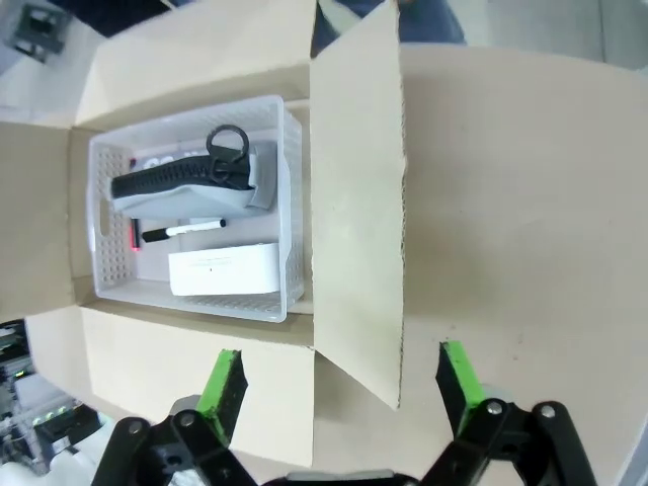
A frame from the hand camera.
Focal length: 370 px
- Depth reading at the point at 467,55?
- Its depth is about 0.308 meters.
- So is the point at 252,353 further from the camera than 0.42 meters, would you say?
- No
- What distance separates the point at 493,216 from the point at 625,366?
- My estimate is 0.228 meters.
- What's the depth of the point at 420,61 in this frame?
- I'd say 0.326 meters.
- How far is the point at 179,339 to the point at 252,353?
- Somewhere around 0.082 meters.
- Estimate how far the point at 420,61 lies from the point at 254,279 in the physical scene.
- ~0.270 meters
